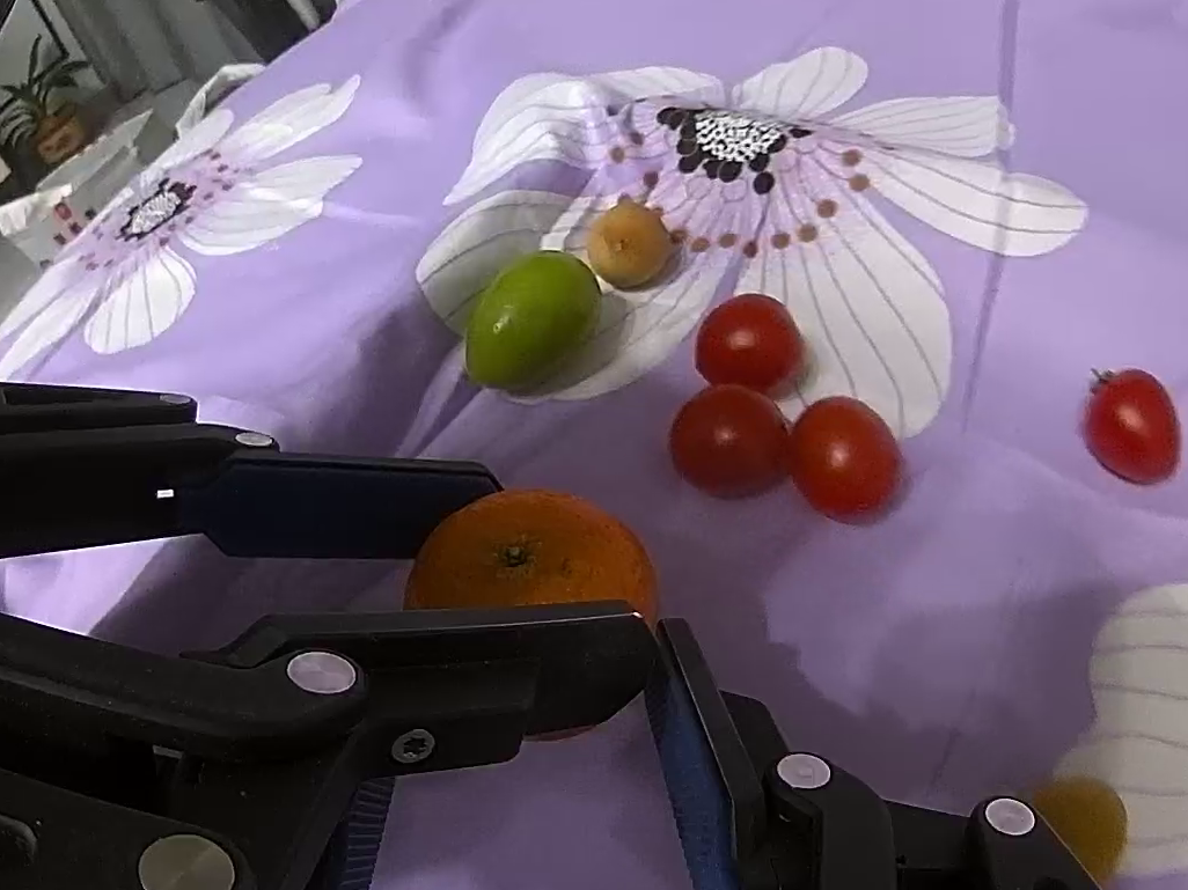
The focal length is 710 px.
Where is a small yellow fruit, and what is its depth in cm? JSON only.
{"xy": [627, 247], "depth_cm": 21.2}
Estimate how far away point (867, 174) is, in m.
0.20
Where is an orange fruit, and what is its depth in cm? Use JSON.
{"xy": [511, 545], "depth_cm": 10.6}
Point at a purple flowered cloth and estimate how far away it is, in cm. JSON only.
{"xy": [1012, 53], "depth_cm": 26.0}
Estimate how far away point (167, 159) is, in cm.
39.1
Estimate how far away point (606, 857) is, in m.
0.13
